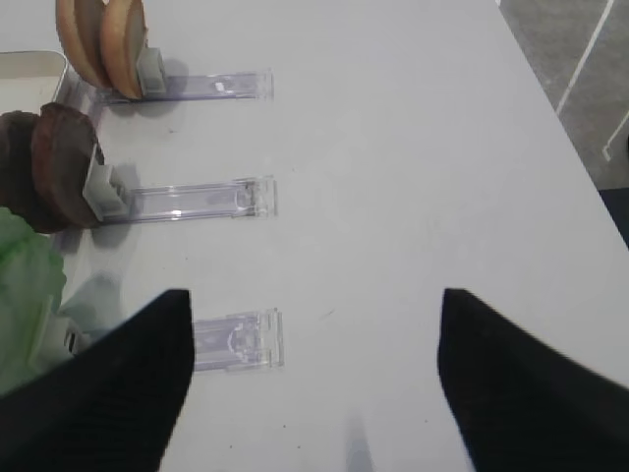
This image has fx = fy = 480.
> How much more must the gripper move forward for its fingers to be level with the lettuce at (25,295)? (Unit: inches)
Close to 4.1 in.
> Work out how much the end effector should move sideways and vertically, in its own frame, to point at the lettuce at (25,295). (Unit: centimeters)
It's 14.3 cm to the left and 5.3 cm down in the gripper's frame.
